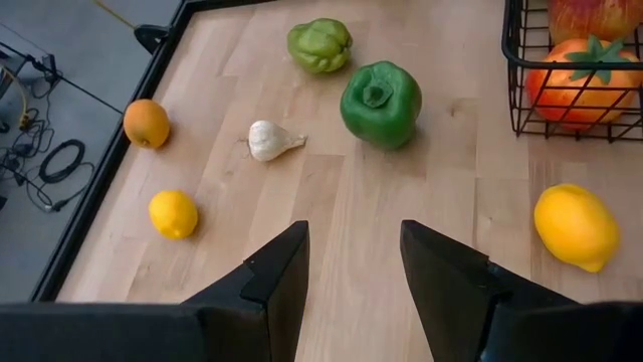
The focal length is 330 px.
Lateral offset, tool tip to the matt yellow lemon at x=576, y=226? Use a full sentence.
Relative to the jaws, the side-to-side position of the matt yellow lemon at x=576, y=226 is 17.8 cm to the right.
What is the lateral distance, with direction, from the gripper tips to the glossy green pepper at x=380, y=104? Use a full sentence.
Relative to the jaws, the side-to-side position of the glossy green pepper at x=380, y=104 is 4.2 cm to the right.
How far in front of the tool tip does the glossy green pepper at x=380, y=104 sit along the gripper's axis, ignoring sideways offset? Use a full sentence.
The glossy green pepper at x=380, y=104 lies ahead of the gripper tips, along the gripper axis, by 21.6 cm.
How big a vertical shift, in the tool frame, aims the gripper at the glossy green pepper at x=380, y=104? Use a full sentence.
The end-effector-frame vertical offset from the gripper line to the glossy green pepper at x=380, y=104 comes out to 2.2 cm up.
Report the depth value at the matt yellow lemon at x=576, y=226. Use a full sentence.
Measured from the camera, the matt yellow lemon at x=576, y=226 is 24.1 cm away.
